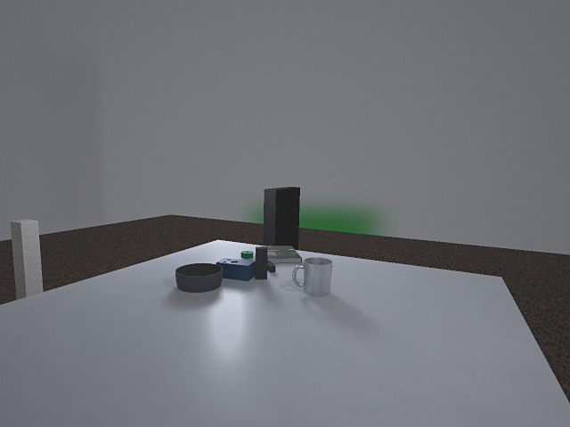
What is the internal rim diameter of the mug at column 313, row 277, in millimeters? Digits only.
73
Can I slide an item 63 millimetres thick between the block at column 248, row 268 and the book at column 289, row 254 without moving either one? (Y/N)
Y
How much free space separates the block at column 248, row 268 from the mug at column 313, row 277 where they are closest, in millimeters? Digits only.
149
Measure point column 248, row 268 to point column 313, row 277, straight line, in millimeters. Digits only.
212
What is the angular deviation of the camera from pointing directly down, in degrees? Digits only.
82
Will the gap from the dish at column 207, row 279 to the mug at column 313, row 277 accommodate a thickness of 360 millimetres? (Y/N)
N
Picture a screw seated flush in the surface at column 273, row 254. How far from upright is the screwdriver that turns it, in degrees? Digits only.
2
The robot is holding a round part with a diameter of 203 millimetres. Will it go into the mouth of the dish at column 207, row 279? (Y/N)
N
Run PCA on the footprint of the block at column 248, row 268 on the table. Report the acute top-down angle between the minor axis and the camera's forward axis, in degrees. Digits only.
16
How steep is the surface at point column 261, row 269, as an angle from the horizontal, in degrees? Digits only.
90
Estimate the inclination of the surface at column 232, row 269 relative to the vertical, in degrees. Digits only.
0
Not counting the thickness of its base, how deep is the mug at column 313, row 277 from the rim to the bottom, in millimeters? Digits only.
82
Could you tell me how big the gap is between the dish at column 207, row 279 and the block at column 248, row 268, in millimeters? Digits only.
15
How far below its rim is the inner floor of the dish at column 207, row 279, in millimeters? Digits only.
40
